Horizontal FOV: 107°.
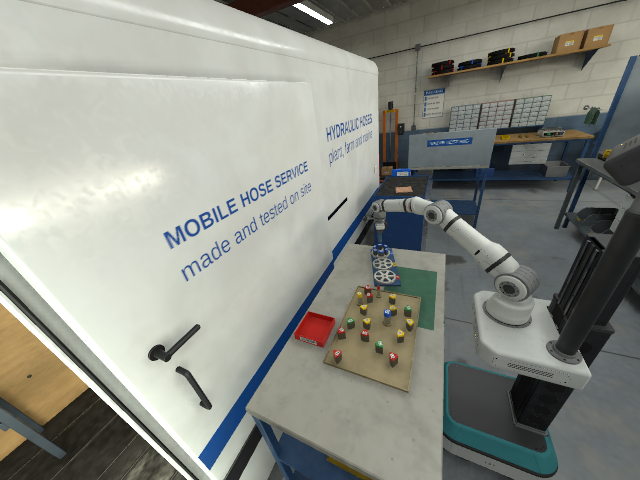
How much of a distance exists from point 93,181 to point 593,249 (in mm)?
1404

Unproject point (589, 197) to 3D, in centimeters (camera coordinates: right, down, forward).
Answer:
(421.6, -66.5, 369.6)

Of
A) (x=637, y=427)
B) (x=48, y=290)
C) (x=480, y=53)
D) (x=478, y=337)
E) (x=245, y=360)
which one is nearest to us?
(x=48, y=290)

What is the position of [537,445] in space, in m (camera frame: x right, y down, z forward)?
(1.008, 0.952, 1.095)

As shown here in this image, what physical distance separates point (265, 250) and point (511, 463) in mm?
1528

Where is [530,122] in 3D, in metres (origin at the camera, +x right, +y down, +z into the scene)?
(3.633, -2.028, 4.079)

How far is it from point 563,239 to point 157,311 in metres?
4.052

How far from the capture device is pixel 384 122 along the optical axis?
5.053 m

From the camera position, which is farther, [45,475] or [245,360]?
[45,475]

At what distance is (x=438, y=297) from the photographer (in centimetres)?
115.6

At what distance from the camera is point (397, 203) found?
1236 millimetres

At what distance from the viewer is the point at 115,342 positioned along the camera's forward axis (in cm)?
58.9

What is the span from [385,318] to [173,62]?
3.833 ft

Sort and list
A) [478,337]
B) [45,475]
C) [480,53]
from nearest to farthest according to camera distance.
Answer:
1. [478,337]
2. [45,475]
3. [480,53]

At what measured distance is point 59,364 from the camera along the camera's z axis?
1790 millimetres

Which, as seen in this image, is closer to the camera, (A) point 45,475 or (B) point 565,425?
(B) point 565,425

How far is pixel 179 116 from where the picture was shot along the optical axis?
676mm

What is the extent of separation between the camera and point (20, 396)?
5.344ft

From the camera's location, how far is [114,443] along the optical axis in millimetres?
1577

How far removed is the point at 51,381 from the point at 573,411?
352.3cm

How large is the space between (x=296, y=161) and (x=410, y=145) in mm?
2483

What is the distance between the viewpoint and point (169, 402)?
28.93 inches
